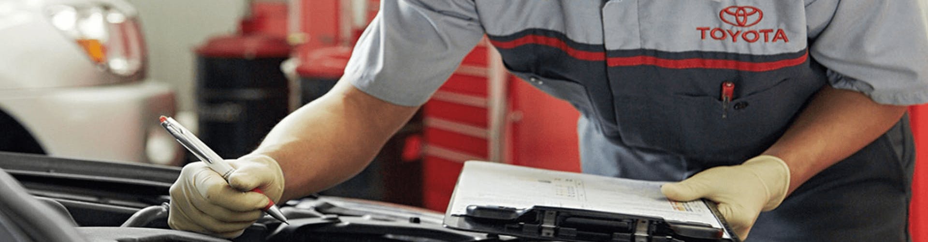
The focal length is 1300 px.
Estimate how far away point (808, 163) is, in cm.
135.1
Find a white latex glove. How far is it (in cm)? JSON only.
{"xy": [224, 196], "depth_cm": 115.0}
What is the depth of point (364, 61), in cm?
144.4
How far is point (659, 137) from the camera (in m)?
1.456
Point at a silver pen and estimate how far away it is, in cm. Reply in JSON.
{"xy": [211, 159], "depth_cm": 116.1}
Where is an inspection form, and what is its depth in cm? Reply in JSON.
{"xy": [570, 192], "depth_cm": 120.9}
